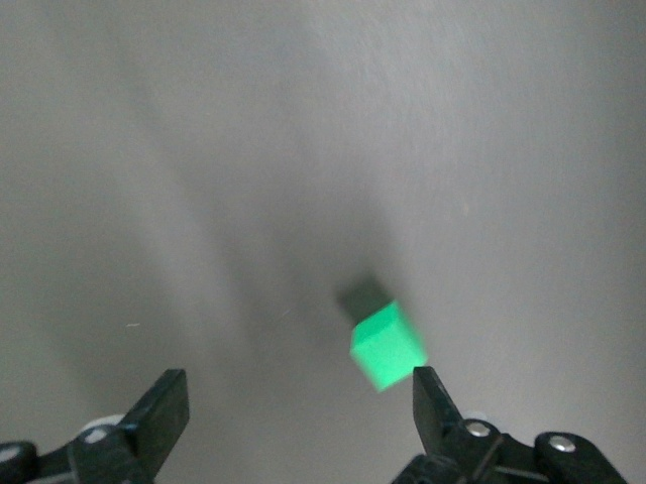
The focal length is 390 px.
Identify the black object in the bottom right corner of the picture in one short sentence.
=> It is a black gripper finger with metal screws.
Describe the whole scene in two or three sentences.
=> A bright green cube sits on a plain grey surface, with a dark shadow just beside it. Two black gripper fingers with metal screws reach in from the bottom left and bottom right corners. The surface is otherwise nearly empty, with soft shadows and faint streaks of light across it.
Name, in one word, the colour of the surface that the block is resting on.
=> Grey
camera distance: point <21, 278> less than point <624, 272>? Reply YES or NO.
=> NO.
